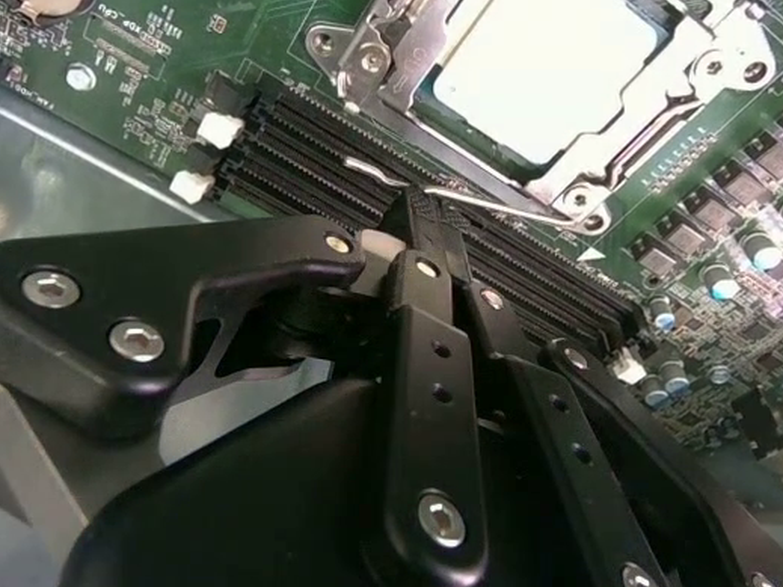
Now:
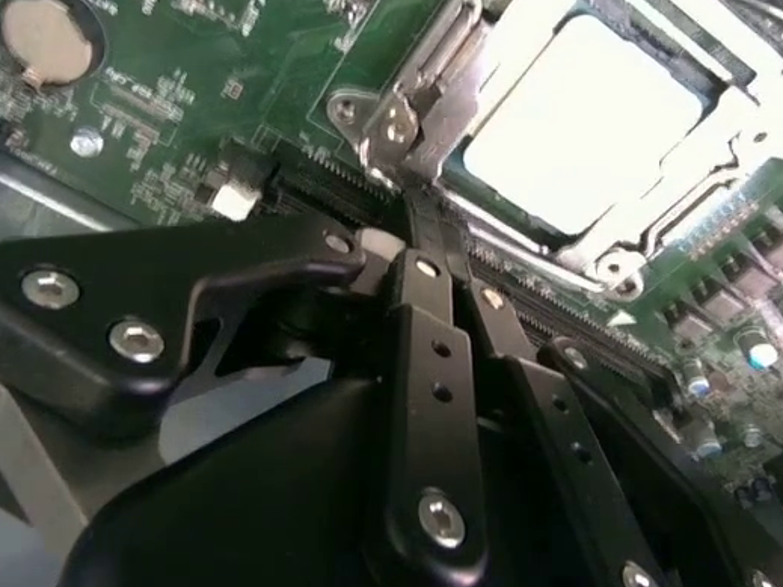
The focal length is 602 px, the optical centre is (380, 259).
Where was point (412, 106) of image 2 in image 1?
[384, 38]
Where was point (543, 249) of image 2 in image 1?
[513, 182]
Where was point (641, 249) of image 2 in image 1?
[606, 183]
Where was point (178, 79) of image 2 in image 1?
[166, 14]
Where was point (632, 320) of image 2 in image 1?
[601, 255]
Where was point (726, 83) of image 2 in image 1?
[682, 14]
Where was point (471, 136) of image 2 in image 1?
[441, 66]
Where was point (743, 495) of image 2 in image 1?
[712, 434]
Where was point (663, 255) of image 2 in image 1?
[627, 188]
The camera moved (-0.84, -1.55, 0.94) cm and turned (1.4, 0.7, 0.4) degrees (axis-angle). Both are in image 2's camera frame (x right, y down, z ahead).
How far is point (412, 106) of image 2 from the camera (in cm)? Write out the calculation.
In image 1: (384, 38)
Lens distortion: small
Without the rotation = (384, 38) rotated by (-1.4, -0.7, -0.4) degrees = (375, 55)
Parallax in y = 55 - 106 = -51 px
Pixels from centre = 55 - 259 = -204 px
Depth = (focal length · move down - pixels from centre · move ahead) / parallax = (602 · (-1.55) - (-204) · 0.94) / (-51) = (-933.1 - (-191.76)) / (-51) = -741.34 / (-51) = 14.5 cm
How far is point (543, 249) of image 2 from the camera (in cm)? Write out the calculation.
In image 1: (513, 182)
Lens distortion: small
Without the rotation = (513, 182) rotated by (-1.4, -0.7, -0.4) degrees = (504, 196)
Parallax in y = 196 - 249 = -53 px
Pixels from centre = 196 - 259 = -63 px
Depth = (focal length · move down - pixels from centre · move ahead) / parallax = (602 · (-1.55) - (-63) · 0.94) / (-53) = (-933.1 - (-59.22)) / (-53) = -873.88 / (-53) = 16.5 cm
